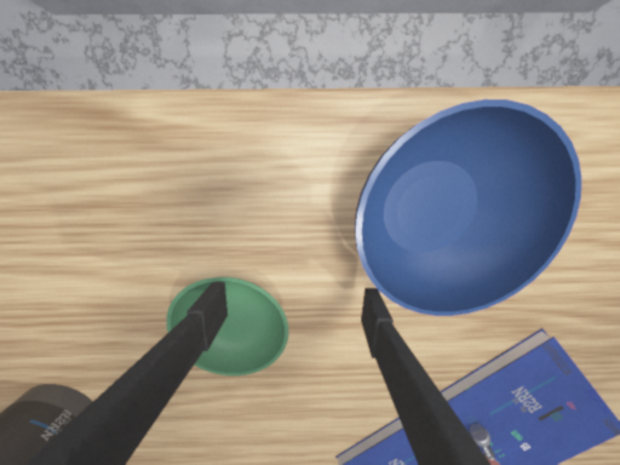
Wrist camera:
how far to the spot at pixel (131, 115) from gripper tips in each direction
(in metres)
0.100 m left, 0.115 m up and 0.023 m forward.
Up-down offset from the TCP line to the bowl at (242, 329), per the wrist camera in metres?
Roughly 0.043 m down.
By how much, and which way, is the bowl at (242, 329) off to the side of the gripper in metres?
Estimate: 0.045 m left.
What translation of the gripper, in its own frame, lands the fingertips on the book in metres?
Shift 0.202 m right, 0.134 m down and 0.026 m forward.
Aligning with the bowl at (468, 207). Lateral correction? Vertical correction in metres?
You'd go 0.119 m right and 0.058 m up.
